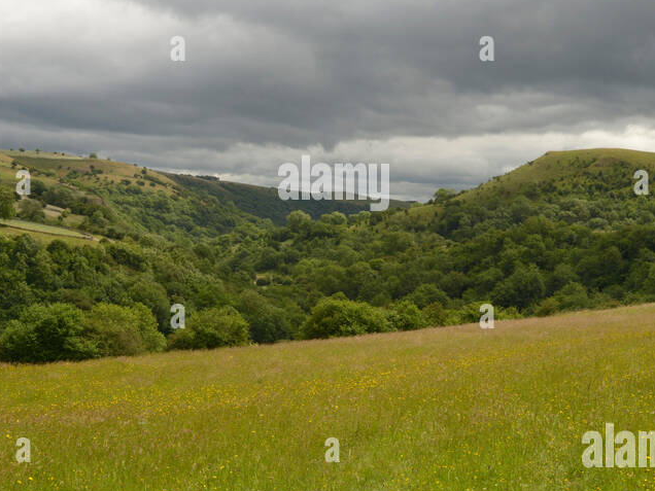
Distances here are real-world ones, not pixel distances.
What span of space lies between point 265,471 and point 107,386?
41.0 feet

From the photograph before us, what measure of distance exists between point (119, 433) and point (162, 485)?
13.0 ft

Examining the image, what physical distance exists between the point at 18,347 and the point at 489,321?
29.2 meters

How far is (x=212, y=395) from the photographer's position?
17354 mm

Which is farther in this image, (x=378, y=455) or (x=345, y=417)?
(x=345, y=417)

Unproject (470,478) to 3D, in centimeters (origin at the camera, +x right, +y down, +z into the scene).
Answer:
(221, 360, 887)

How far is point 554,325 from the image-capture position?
30.3m

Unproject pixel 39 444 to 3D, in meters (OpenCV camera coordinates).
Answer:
(-6.02, 4.16, 12.08)

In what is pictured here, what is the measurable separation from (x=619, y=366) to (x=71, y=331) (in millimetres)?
30529

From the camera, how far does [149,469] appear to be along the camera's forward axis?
10226 mm

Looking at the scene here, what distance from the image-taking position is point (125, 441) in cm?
1216

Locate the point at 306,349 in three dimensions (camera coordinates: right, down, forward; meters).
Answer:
(-1.04, 5.17, 28.39)

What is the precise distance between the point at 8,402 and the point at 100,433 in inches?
285

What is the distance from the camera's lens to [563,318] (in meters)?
35.4

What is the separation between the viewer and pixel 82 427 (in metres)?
13.7

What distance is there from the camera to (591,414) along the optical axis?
38.4 ft

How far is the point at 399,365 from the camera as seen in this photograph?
20.5 m

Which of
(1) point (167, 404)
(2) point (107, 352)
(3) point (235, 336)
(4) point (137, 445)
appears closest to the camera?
(4) point (137, 445)

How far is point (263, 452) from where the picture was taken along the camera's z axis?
10993mm

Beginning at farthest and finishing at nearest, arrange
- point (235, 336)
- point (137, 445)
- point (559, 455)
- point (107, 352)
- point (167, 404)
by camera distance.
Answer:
point (235, 336) → point (107, 352) → point (167, 404) → point (137, 445) → point (559, 455)

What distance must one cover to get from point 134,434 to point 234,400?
388 centimetres

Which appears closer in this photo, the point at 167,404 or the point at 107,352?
the point at 167,404

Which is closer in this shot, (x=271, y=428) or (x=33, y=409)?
(x=271, y=428)
